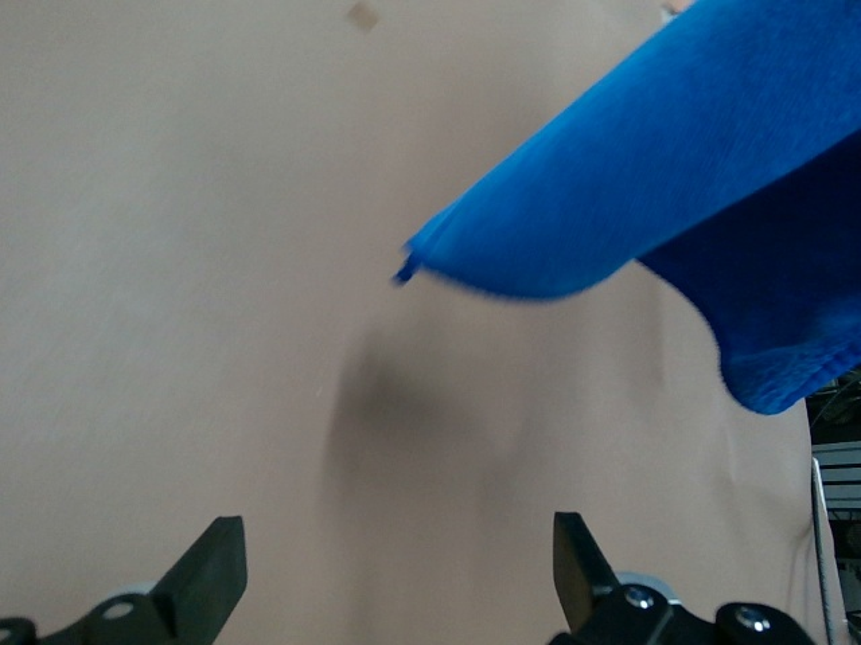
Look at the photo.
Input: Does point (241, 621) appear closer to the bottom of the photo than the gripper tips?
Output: Yes
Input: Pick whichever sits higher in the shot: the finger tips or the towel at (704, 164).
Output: The towel at (704, 164)
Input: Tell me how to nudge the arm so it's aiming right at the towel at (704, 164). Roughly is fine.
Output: Right by 11 centimeters and up by 12 centimeters
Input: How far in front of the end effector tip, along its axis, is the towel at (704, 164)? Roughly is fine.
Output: 3 centimeters
